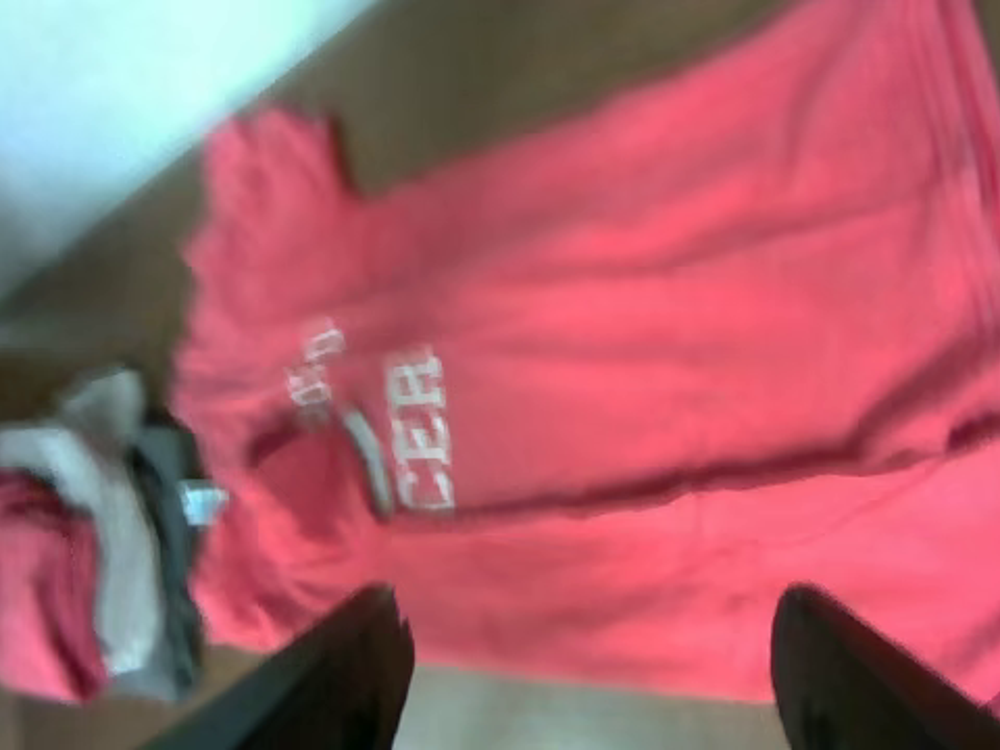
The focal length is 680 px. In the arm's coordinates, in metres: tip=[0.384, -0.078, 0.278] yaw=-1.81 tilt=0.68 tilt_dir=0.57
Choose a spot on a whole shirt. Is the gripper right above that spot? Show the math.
Whole shirt: pixel (653, 376)
Going straight down, the gripper lands at: (870, 455)
Error right in the image ≈ -0.120 m
Error up in the image ≈ 0.041 m
Image right, in the arm's axes = (cos(yaw), sin(yaw)) = (cos(-1.81), sin(-1.81)) = (-0.237, -0.972)
Image up, in the arm's axes = (-sin(yaw), cos(yaw)) = (0.972, -0.237)
Move = error right · image right + error up · image up = -0.120 · (-0.237, -0.972) + 0.041 · (0.972, -0.237) = (0.068, 0.107) m
New position = tip + move = (0.384, -0.078) + (0.068, 0.107) = (0.452, 0.029) m
Length of the move = √(0.068² + 0.107²) = 0.127 m
Lined up (within 0.02 m)? 0.127 ≥ 0.02, so no
